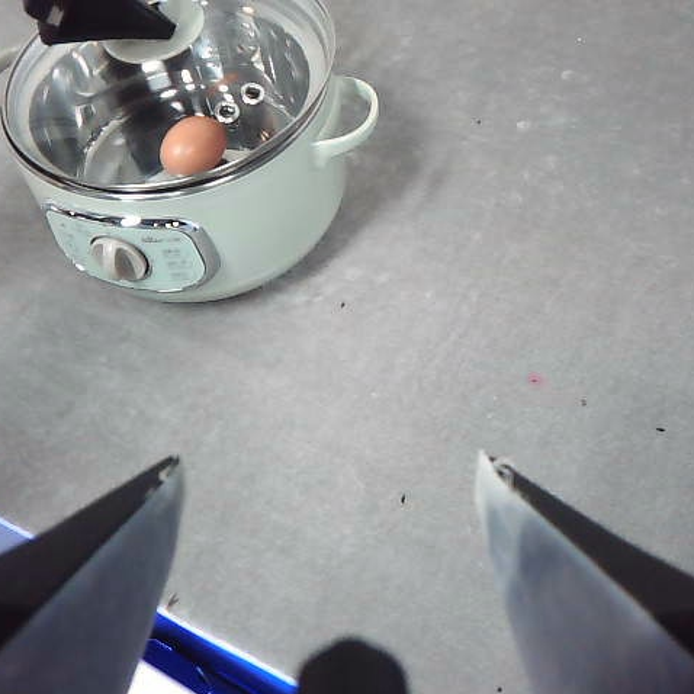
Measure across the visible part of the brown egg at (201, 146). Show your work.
Real size ≈ 4.8 cm
Edges: (161, 146), (225, 146)
Size in the image = 225 - 161 = 64 px
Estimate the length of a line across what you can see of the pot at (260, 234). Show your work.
Real size ≈ 22.2 cm
Edges: (41, 206), (332, 65)
Size in the image = √((332 - 41)² + (206 - 65)²) = 323 px
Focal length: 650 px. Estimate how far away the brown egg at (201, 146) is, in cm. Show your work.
Distance from the camera = focal length · real size / size in the image = 650 · 4.8 / 64 = 48.8 cm
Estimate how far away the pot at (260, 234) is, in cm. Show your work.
Distance from the camera = focal length · real size / size in the image = 650 · 22.2 / 323 = 44.7 cm
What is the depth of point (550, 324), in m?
0.499
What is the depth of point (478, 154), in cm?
58.9
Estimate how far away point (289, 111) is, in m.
0.522
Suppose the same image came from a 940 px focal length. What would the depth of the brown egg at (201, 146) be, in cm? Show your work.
Distance from the camera = focal length · real size / size in the image = 940 · 4.8 / 64 = 70.5 cm
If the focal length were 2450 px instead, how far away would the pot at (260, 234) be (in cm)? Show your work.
Distance from the camera = focal length · real size / size in the image = 2450 · 22.2 / 323 = 168.4 cm
